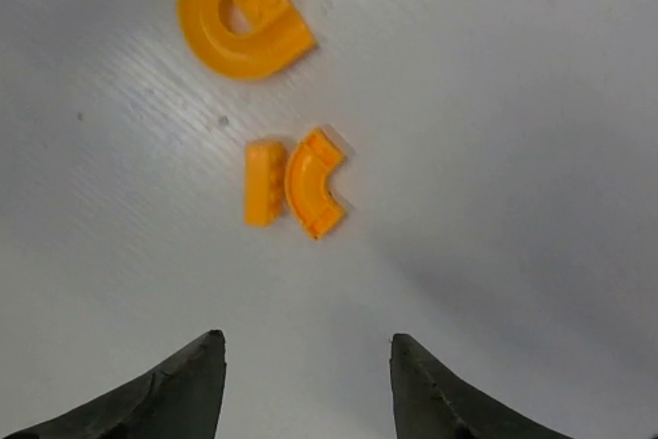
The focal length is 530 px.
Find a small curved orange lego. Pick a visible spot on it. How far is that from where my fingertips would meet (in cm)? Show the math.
Where the fingertips would meet: at (305, 346), depth ≈ 14.9 cm
Small curved orange lego: at (298, 187), depth ≈ 20.9 cm
Ahead = object depth − fingertip depth = 20.9 − 14.9 = 6.0 cm
Right of the fingertips ≈ -0.5 cm
Down from the fingertips ≈ -5.5 cm
Total distance = √(ahead² + right² + down²) = √(6.0² + (-0.5)² + (-5.5)²) = 8.2 cm
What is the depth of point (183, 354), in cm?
12.4
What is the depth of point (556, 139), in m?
0.192
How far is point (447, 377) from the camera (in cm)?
11.0
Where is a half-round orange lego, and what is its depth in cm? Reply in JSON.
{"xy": [244, 20], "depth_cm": 19.2}
